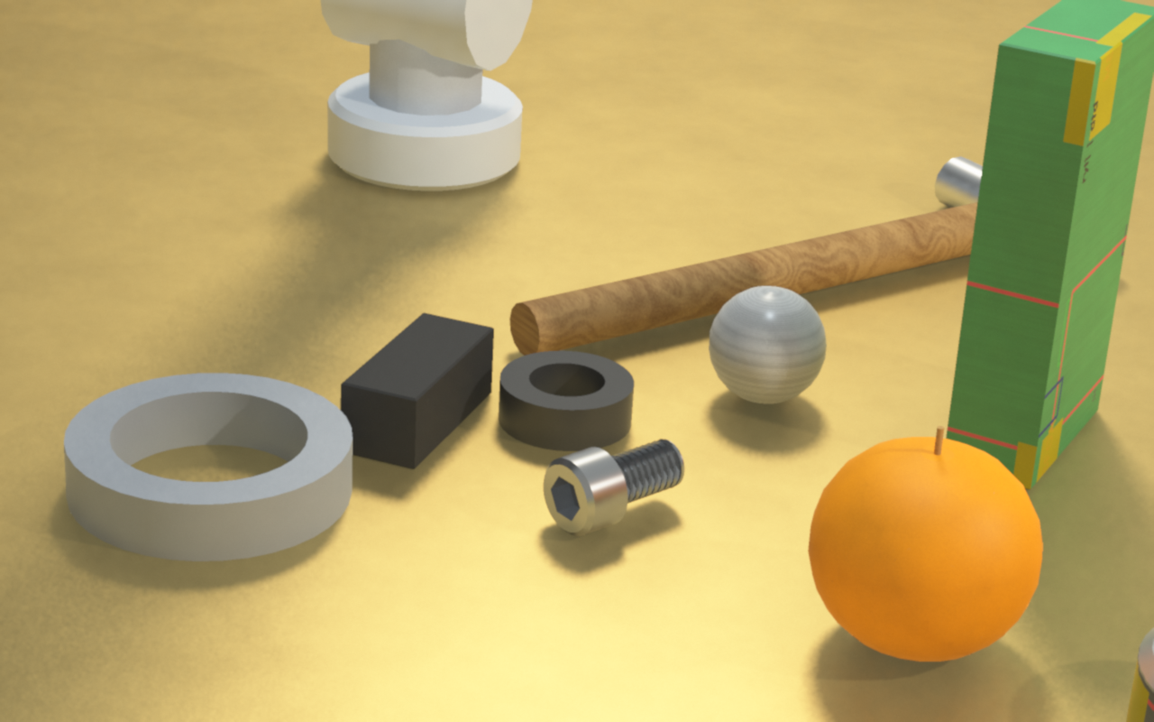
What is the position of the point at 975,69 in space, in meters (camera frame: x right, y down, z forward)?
(0.247, -0.180, 1.451)

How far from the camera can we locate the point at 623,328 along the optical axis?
3.459 feet

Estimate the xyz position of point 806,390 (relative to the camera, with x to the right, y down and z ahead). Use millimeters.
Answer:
(100, 13, 1027)

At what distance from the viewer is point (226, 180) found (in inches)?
47.92

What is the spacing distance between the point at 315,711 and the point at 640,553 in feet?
0.526

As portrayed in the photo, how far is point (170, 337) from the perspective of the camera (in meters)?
1.042

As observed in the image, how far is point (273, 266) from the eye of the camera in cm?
111.9

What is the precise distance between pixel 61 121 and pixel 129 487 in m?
0.467

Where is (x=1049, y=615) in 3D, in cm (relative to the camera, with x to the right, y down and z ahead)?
(17.5, 9.4, 86.6)

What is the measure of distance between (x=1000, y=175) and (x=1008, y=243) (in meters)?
0.028

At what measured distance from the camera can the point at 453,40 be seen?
1.183m

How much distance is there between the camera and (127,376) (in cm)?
100.5

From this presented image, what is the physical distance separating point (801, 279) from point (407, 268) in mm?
188

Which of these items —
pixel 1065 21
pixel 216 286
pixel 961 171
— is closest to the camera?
pixel 1065 21

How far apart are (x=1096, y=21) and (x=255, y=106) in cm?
55.3

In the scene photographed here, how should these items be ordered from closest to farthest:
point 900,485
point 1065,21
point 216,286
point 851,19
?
point 900,485, point 1065,21, point 216,286, point 851,19

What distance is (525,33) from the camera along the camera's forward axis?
1.468 metres

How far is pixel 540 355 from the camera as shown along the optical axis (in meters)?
1.001

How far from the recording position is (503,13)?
3.971 feet

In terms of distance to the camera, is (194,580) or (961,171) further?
(961,171)

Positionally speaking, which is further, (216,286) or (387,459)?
(216,286)

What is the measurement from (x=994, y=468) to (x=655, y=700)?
142mm

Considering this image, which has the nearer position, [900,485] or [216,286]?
[900,485]
